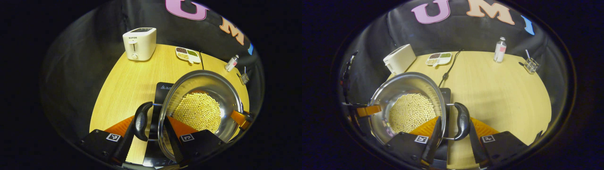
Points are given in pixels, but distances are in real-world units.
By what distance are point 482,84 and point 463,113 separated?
9.00 inches

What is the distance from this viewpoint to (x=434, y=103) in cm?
19.2

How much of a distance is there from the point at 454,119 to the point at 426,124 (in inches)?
5.31

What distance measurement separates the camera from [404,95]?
219 millimetres

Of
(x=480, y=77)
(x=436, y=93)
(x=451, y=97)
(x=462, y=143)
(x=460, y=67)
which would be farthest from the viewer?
(x=460, y=67)

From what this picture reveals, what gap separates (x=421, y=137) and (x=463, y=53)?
0.56m

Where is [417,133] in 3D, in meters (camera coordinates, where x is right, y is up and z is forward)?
(-0.046, -0.068, 0.072)

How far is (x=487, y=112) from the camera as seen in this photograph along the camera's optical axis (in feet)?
0.74

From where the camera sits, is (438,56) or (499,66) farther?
(438,56)

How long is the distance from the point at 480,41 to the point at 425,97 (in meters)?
0.55

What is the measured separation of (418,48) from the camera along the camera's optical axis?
0.54m

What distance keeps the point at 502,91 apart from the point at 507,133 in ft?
0.84

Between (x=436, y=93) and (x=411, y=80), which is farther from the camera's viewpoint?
(x=411, y=80)

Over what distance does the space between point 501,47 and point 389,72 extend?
0.88 meters

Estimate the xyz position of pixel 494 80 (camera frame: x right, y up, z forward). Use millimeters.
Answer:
(190, 34, 312)

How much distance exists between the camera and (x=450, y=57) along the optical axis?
1.406 ft

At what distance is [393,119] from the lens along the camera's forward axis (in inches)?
6.59

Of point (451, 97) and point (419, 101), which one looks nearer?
point (419, 101)

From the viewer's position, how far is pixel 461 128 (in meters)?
0.10

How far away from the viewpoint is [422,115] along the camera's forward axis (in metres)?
0.18

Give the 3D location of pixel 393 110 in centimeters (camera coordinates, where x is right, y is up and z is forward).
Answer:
(-20.5, -9.0, 18.6)

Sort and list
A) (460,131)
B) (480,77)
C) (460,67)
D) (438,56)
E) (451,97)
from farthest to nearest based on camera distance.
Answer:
1. (438,56)
2. (460,67)
3. (480,77)
4. (451,97)
5. (460,131)

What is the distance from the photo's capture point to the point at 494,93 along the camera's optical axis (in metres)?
0.27
